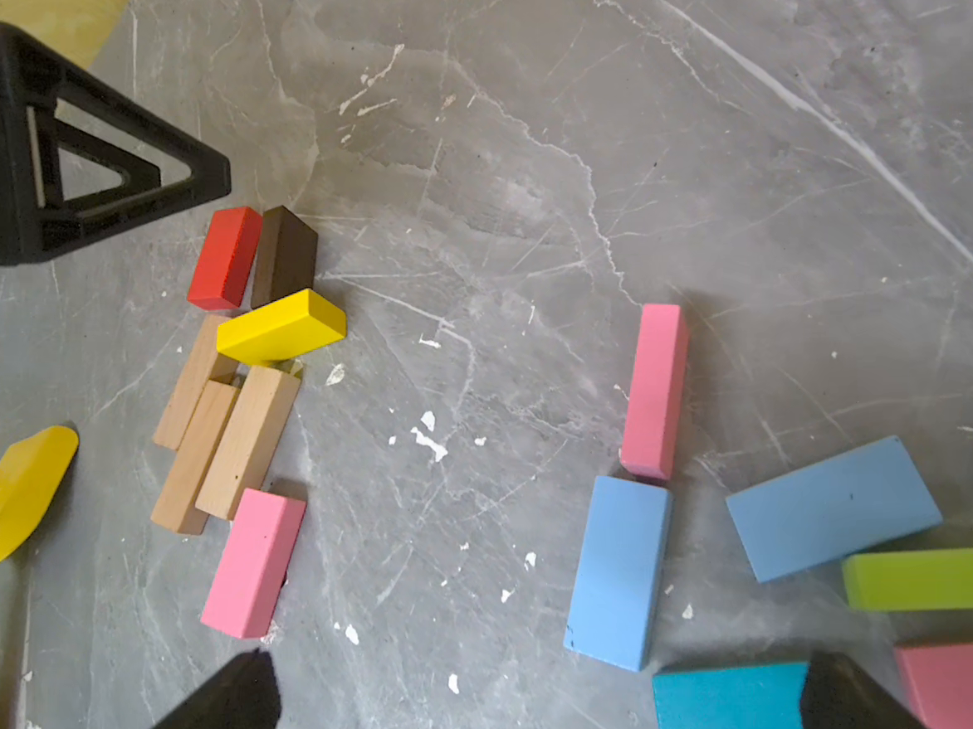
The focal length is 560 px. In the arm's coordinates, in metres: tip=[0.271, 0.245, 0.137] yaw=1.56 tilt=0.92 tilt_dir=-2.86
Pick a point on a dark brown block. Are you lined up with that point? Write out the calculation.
Dark brown block: at (286, 252)
Going straight down, the gripper lands at: (648, 654)
Offset right in the picture ≈ -0.186 m
Offset up in the picture ≈ 0.186 m
Picture right, in the arm's axes = (cos(yaw), sin(yaw)) = (cos(1.56), sin(1.56)) = (0.011, 1.000)
Picture up, in the arm's axes = (-sin(yaw), cos(yaw)) = (-1.000, 0.011)
Move = offset right × picture right + offset up × picture up = -0.186 × (0.011, 1.000) + 0.186 × (-1.000, 0.011) = (-0.188, -0.184) m
Target = tip + move = (0.271, 0.245) + (-0.188, -0.184) = (0.083, 0.061) m
Distance to move = √((-0.188)² + (-0.184)²) = 0.263 m
Lined up (within 0.02 m)? 0.263 ≥ 0.02, so no
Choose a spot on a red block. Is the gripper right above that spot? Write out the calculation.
Red block: at (220, 280)
Going straight down, the gripper lands at: (648, 654)
Offset right in the picture ≈ -0.242 m
Offset up in the picture ≈ 0.183 m
Picture right, in the arm's axes = (cos(yaw), sin(yaw)) = (cos(1.56), sin(1.56)) = (0.011, 1.000)
Picture up, in the arm's axes = (-sin(yaw), cos(yaw)) = (-1.000, 0.011)
Move = offset right × picture right + offset up × picture up = -0.242 × (0.011, 1.000) + 0.183 × (-1.000, 0.011) = (-0.186, -0.240) m
Target = tip + move = (0.271, 0.245) + (-0.186, -0.240) = (0.085, 0.005) m
Distance to move = √((-0.186)² + (-0.240)²) = 0.304 m
Lined up (within 0.02 m)? 0.304 ≥ 0.02, so no
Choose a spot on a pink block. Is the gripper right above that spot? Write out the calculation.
Pink block: at (264, 532)
Going straight down, the gripper lands at: (648, 654)
Offset right in the picture ≈ -0.175 m
Offset up in the picture ≈ 0.044 m
Picture right, in the arm's axes = (cos(yaw), sin(yaw)) = (cos(1.56), sin(1.56)) = (0.011, 1.000)
Picture up, in the arm's axes = (-sin(yaw), cos(yaw)) = (-1.000, 0.011)
Move = offset right × picture right + offset up × picture up = -0.175 × (0.011, 1.000) + 0.044 × (-1.000, 0.011) = (-0.046, -0.175) m
Target = tip + move = (0.271, 0.245) + (-0.046, -0.175) = (0.225, 0.070) m
Distance to move = √((-0.046)² + (-0.175)²) = 0.181 m
Lined up (within 0.02 m)? 0.181 ≥ 0.02, so no
